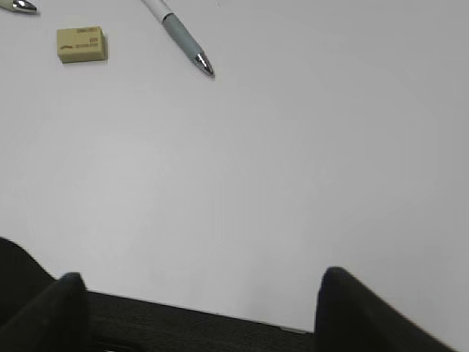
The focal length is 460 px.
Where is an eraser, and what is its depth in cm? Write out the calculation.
Location: (83, 44)
Edges: (56, 47), (106, 42)
Size in pixels = √((106 - 56)² + (47 - 42)²) = 50 px
Physical size ≈ 3.5 cm
Depth = focal length · physical size / size in pixels = 460 · 3.5 / 50 = 32.2 cm
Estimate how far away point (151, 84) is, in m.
0.332
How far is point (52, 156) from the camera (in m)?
0.319
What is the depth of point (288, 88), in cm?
33.0
